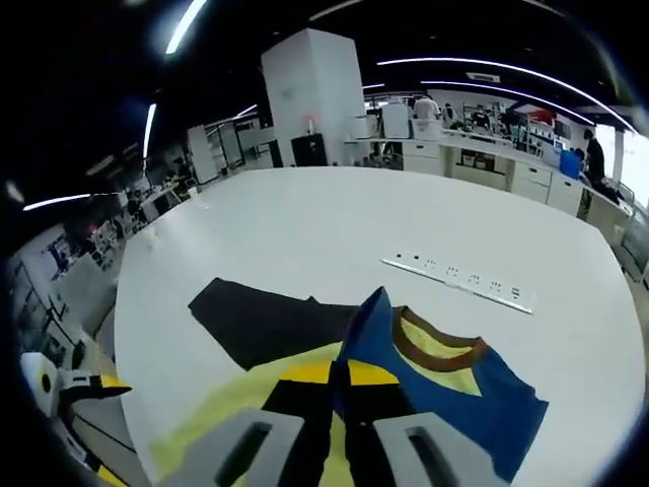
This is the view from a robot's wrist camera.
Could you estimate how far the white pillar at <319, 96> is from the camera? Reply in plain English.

The white pillar at <319, 96> has a depth from the camera of 1.971 metres.

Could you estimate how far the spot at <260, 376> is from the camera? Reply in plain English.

The spot at <260, 376> has a depth from the camera of 0.233 metres.

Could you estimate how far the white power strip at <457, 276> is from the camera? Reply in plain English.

The white power strip at <457, 276> has a depth from the camera of 0.325 metres.

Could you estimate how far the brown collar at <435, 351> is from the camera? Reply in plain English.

The brown collar at <435, 351> has a depth from the camera of 0.225 metres.

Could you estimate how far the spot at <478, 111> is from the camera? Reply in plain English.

The spot at <478, 111> has a depth from the camera of 3.545 metres.

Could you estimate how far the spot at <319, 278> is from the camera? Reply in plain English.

The spot at <319, 278> has a depth from the camera of 0.376 metres.

